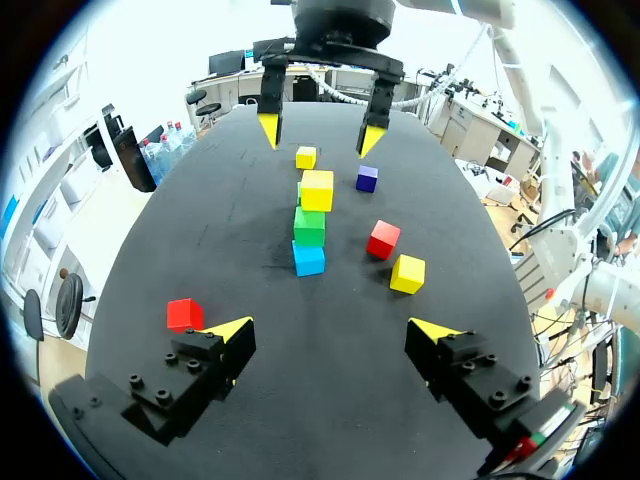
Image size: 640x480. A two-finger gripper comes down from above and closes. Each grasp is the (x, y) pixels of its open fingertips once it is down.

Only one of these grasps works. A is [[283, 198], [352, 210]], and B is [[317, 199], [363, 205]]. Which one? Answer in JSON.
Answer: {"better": "A", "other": "finger_hits_object"}

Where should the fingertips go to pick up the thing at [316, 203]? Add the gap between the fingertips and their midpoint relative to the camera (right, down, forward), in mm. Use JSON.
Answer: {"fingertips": [[289, 214], [340, 219]], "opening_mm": 52, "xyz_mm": [-15, -27, 208]}

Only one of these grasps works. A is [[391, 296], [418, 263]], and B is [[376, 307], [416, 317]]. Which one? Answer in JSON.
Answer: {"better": "A", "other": "misses"}

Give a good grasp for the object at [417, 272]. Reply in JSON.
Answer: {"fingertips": [[383, 272], [424, 284]]}

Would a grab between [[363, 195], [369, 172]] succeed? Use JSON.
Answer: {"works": true}

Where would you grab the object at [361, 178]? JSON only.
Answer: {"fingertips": [[350, 180], [380, 186]]}

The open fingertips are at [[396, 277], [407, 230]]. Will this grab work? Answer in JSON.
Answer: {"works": false, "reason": "slips"}

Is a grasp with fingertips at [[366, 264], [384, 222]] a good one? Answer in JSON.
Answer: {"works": true}

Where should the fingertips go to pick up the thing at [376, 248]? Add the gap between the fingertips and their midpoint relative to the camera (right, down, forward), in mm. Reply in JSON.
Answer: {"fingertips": [[362, 235], [399, 252]], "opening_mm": 52, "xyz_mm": [65, 0, 259]}

